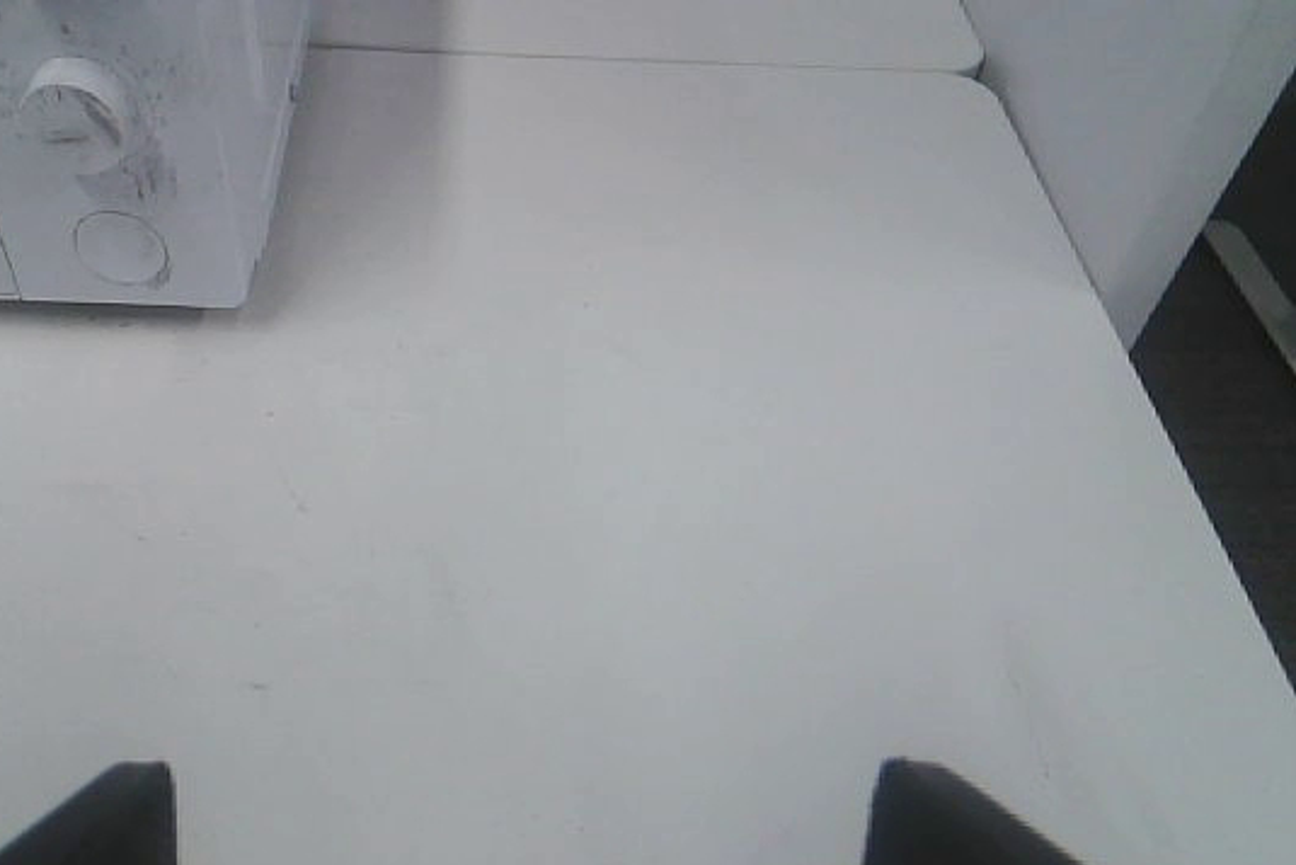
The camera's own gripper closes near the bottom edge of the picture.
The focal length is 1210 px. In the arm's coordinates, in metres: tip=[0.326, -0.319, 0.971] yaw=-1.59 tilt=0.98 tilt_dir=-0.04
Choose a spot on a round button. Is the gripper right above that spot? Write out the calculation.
Round button: at (119, 248)
Going straight down, the gripper lands: below the image
Offset right in the image ≈ -0.148 m
Offset up in the image ≈ 0.332 m
Image right, in the arm's axes = (cos(yaw), sin(yaw)) = (cos(-1.59), sin(-1.59)) = (-0.019, -1.000)
Image up, in the arm's axes = (-sin(yaw), cos(yaw)) = (1.000, -0.019)
Move = offset right × image right + offset up × image up = -0.148 × (-0.019, -1.000) + 0.332 × (1.000, -0.019) = (0.335, 0.142) m
Goal = tip + move = (0.326, -0.319) + (0.335, 0.142) = (0.661, -0.177) m
Length of the move = √(0.335² + 0.142²) = 0.364 m
Lined up (within 0.02 m)? 0.364 ≥ 0.02, so no
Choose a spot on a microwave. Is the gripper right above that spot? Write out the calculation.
Microwave: at (59, 151)
Going straight down, the gripper lands: below the image
Offset right in the image ≈ -0.156 m
Offset up in the image ≈ 0.319 m
Image right, in the arm's axes = (cos(yaw), sin(yaw)) = (cos(-1.59), sin(-1.59)) = (-0.019, -1.000)
Image up, in the arm's axes = (-sin(yaw), cos(yaw)) = (1.000, -0.019)
Move = offset right × image right + offset up × image up = -0.156 × (-0.019, -1.000) + 0.319 × (1.000, -0.019) = (0.322, 0.150) m
Goal = tip + move = (0.326, -0.319) + (0.322, 0.150) = (0.648, -0.169) m
Length of the move = √(0.322² + 0.150²) = 0.355 m
Lined up (within 0.02 m)? 0.355 ≥ 0.02, so no
